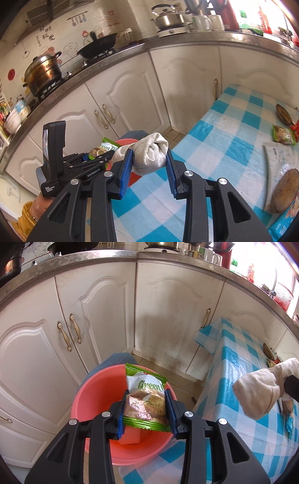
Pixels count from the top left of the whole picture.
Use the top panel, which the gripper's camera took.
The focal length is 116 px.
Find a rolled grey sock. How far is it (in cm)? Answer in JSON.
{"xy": [151, 156], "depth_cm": 10.3}
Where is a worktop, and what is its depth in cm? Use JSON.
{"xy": [215, 149], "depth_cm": 20.1}
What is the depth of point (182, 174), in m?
0.074
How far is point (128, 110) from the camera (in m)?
0.671
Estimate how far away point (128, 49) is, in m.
0.498
